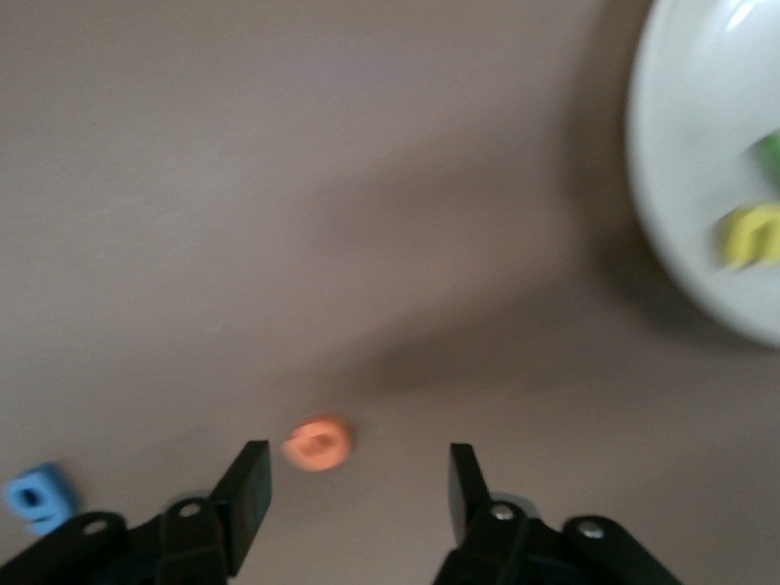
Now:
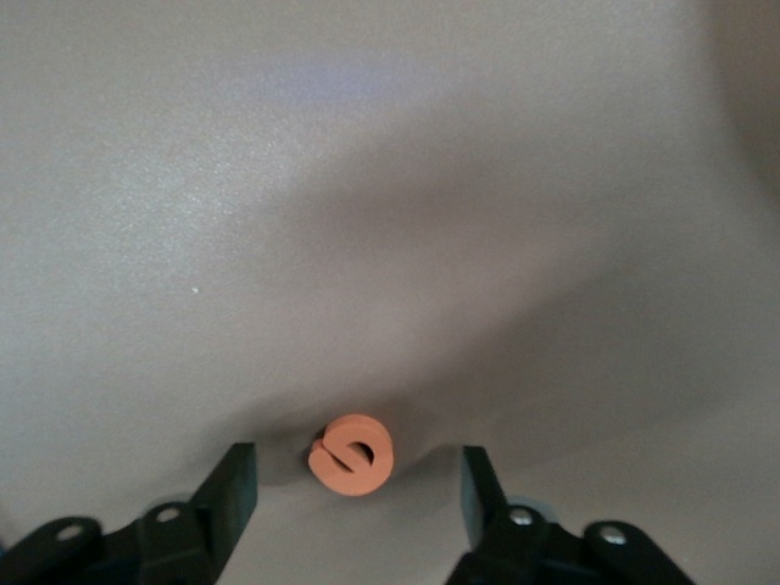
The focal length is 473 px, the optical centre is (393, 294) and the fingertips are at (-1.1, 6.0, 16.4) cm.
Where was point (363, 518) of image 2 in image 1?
[317, 494]
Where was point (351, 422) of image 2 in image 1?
[320, 420]
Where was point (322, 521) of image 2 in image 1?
[289, 495]
